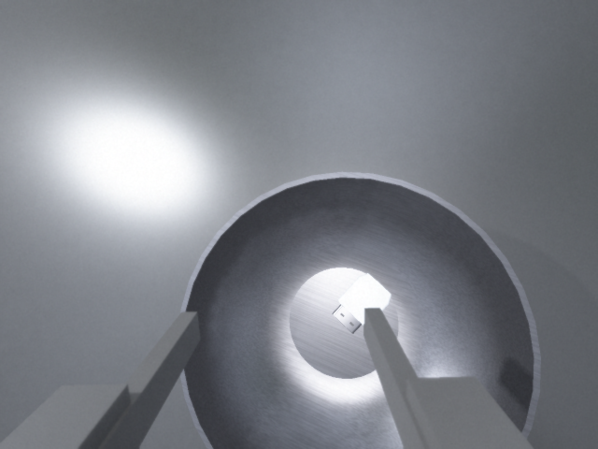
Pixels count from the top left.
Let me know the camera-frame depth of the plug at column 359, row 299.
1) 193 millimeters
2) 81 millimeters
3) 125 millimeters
1
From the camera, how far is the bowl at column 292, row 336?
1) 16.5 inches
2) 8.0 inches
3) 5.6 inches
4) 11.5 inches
2
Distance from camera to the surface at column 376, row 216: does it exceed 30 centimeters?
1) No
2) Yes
1
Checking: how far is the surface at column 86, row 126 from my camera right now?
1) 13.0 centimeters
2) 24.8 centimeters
2
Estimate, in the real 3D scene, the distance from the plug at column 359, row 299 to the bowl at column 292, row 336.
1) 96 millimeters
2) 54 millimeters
2
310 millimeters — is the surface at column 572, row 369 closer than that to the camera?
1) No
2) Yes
2
